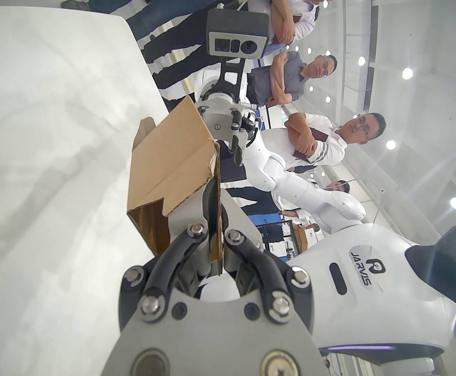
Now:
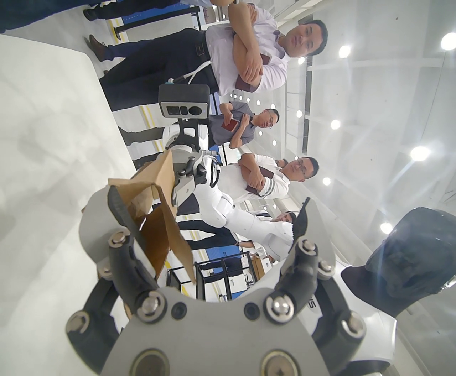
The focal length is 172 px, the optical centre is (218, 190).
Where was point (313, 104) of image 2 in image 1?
[379, 49]
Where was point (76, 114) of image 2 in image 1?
[114, 75]
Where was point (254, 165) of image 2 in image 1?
[304, 126]
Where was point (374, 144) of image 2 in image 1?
[455, 100]
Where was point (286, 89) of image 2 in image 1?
[346, 31]
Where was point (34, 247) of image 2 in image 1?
[87, 205]
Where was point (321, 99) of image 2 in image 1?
[390, 40]
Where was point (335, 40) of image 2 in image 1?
out of view
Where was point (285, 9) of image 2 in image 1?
out of view
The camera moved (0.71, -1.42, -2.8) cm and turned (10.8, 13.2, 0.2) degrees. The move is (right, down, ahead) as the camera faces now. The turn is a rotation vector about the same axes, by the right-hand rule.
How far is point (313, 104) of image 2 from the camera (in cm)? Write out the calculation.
Same point in image 1: (379, 49)
Lens distortion: too large to triangulate
Depth by eye ≈ 366.5 cm
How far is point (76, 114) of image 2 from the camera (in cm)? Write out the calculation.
Same point in image 1: (114, 75)
Lens distortion: too large to triangulate
Depth by eye ≈ 38.6 cm
